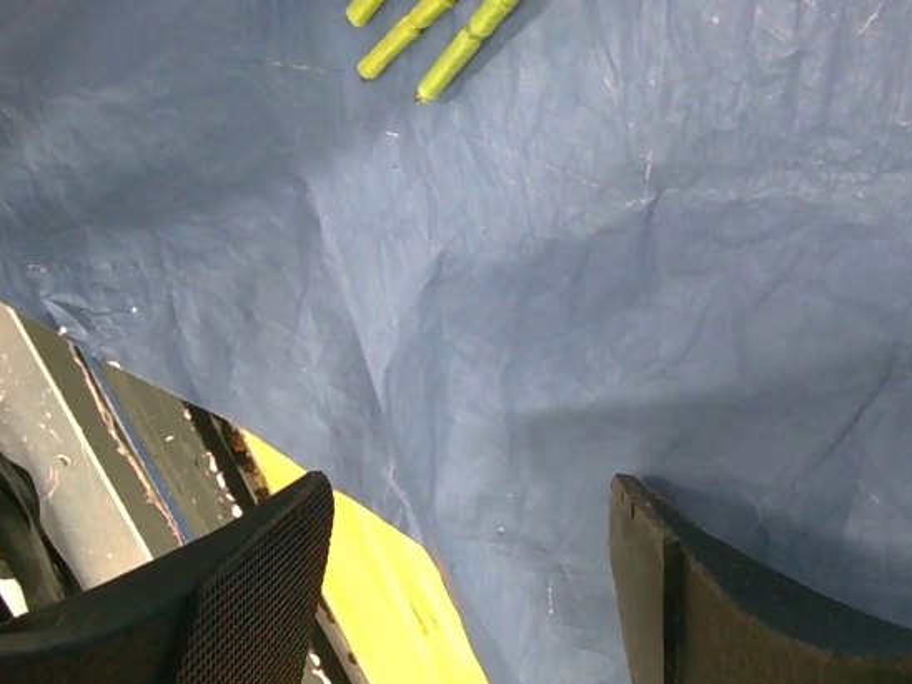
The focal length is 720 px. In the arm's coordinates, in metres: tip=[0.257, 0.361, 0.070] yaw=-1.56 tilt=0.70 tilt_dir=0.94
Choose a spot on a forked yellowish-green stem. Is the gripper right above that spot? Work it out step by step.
Forked yellowish-green stem: pixel (463, 54)
Going straight down, the gripper lands at: (577, 404)
Gap right in the image ≈ -0.028 m
Gap up in the image ≈ 0.080 m
Image right, in the arm's axes = (cos(yaw), sin(yaw)) = (cos(-1.56), sin(-1.56)) = (0.011, -1.000)
Image up, in the arm's axes = (-sin(yaw), cos(yaw)) = (1.000, 0.011)
Move = gap right × image right + gap up × image up = -0.028 × (0.011, -1.000) + 0.080 × (1.000, 0.011) = (0.080, 0.029) m
Goal = tip + move = (0.257, 0.361) + (0.080, 0.029) = (0.337, 0.390) m
Length of the move = √(0.080² + 0.029²) = 0.085 m
Lined up (within 0.02 m)? 0.085 ≥ 0.02, so no
